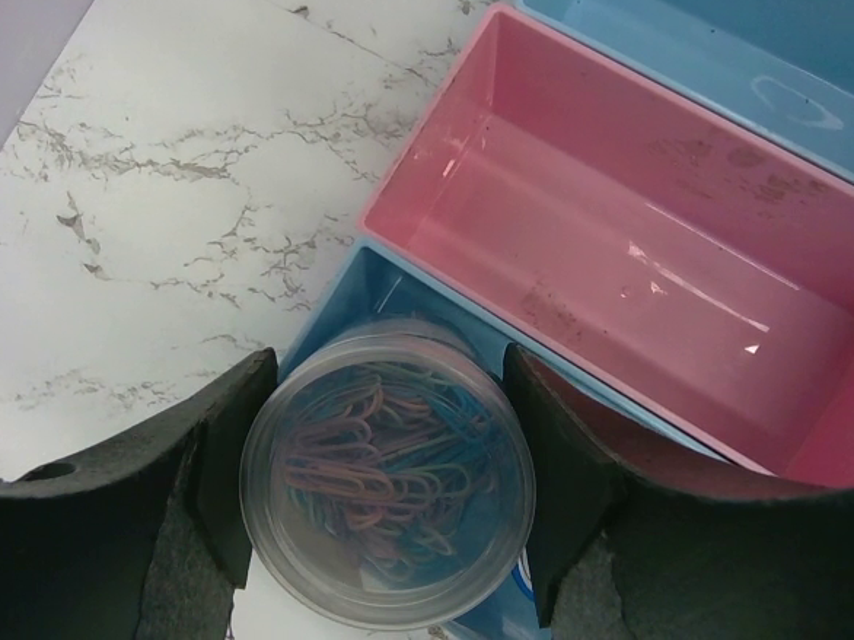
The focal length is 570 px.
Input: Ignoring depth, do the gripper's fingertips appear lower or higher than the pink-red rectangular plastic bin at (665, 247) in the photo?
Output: The gripper's fingertips are lower in the photo.
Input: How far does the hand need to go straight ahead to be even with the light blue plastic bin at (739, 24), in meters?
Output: The light blue plastic bin at (739, 24) is 0.129 meters ahead.
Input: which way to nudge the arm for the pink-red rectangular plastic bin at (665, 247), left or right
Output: Right, as far as I can tell.
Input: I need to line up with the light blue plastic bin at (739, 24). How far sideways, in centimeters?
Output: About 12.9 centimeters to the right.
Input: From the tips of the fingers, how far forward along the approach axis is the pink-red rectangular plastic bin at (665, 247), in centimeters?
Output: Still 6.6 centimeters.
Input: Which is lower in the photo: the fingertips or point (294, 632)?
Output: Point (294, 632) is lower in the photo.
